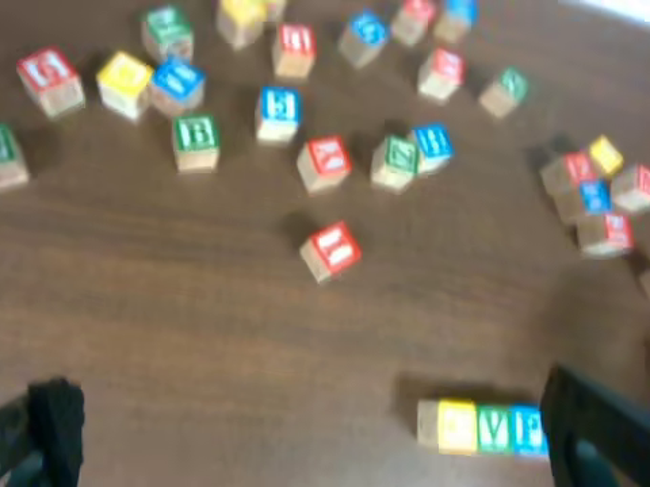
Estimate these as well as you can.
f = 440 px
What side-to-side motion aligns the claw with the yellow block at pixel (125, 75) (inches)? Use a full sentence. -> The TCP must translate sideways to align with the yellow block at pixel (125, 75), by 5.0 in to the left.
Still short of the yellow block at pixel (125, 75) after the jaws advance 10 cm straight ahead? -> Yes
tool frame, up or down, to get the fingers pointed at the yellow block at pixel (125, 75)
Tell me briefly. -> Go up.
